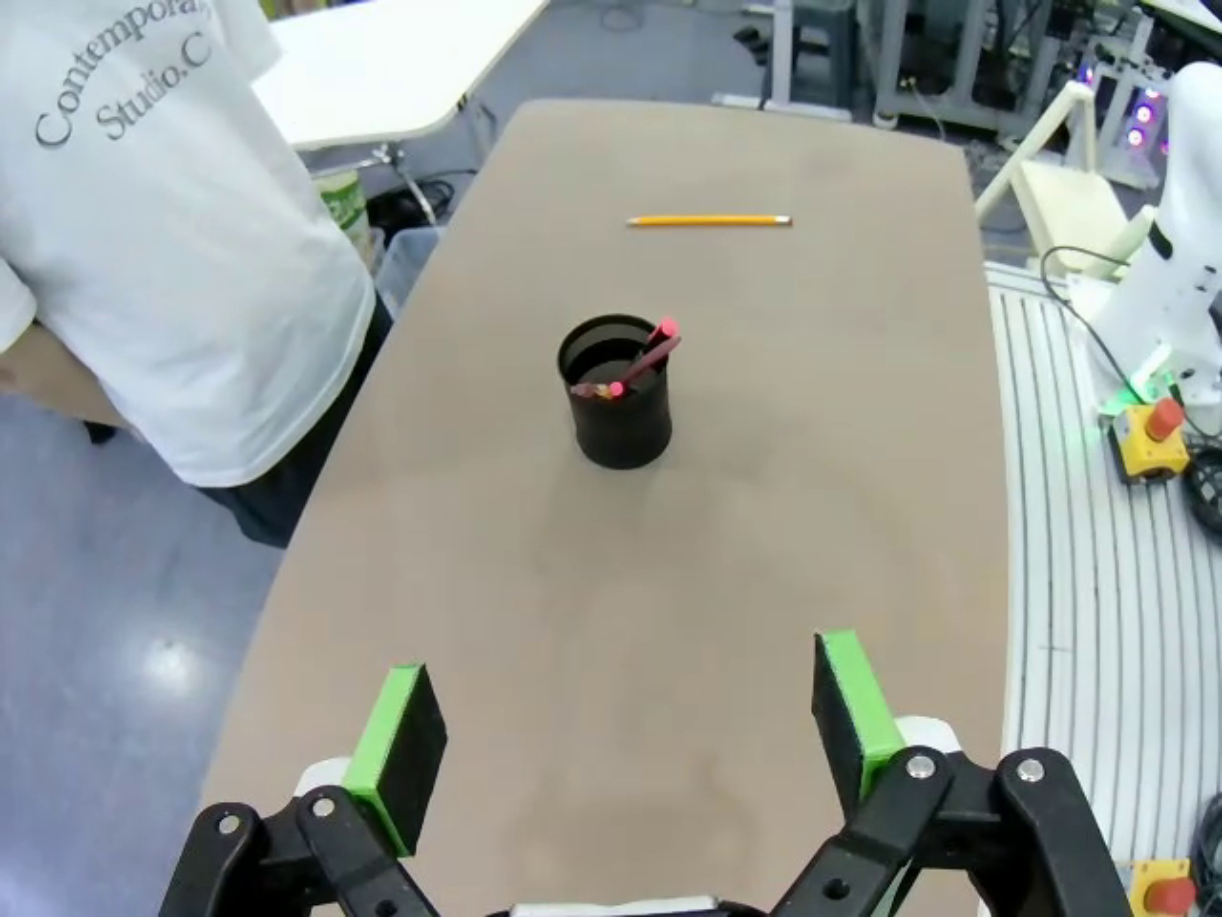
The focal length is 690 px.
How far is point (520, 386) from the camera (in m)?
0.629
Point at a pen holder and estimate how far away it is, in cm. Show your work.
Pixel: (621, 430)
Endpoints: (601, 318), (639, 464)
Apparent size = √((639 − 601)² + (464 − 318)²) = 151 px
Actual size ≈ 12.1 cm
Depth = focal length × actual size / apparent size = 690 × 12.1 / 151 = 55.3 cm
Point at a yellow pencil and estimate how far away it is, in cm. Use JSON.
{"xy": [711, 218], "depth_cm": 71.2}
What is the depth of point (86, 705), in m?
1.467
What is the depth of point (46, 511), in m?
1.802
